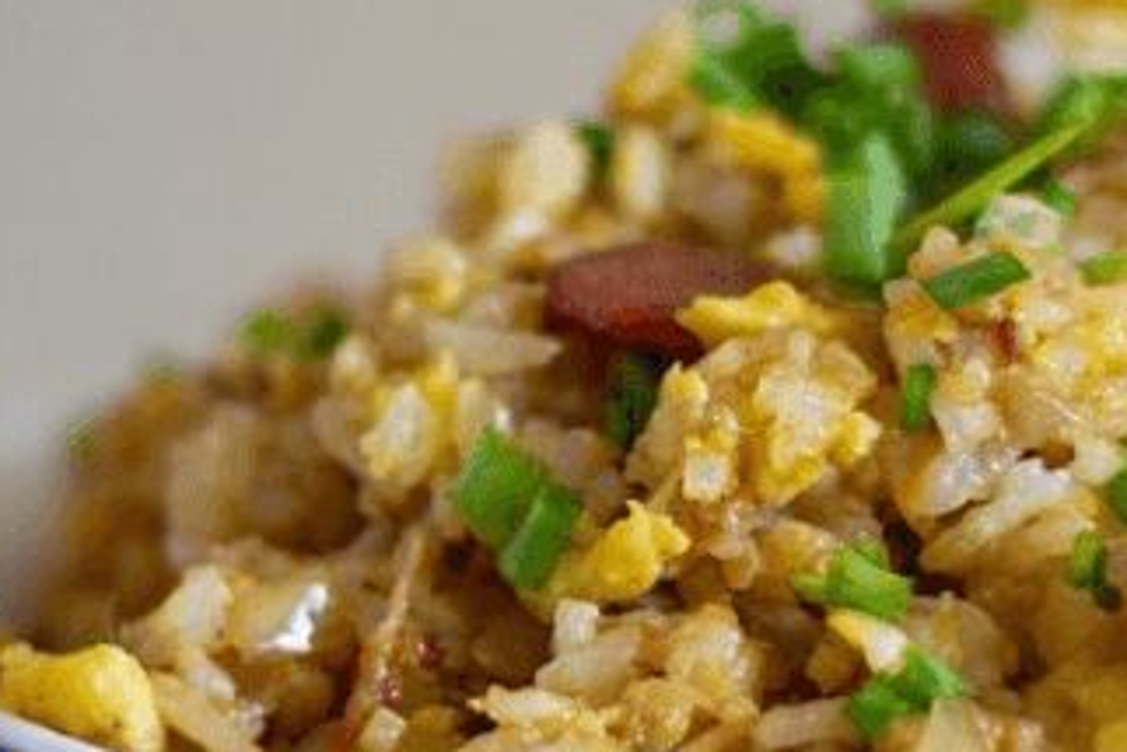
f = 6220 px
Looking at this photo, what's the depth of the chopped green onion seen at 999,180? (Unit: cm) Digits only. 39
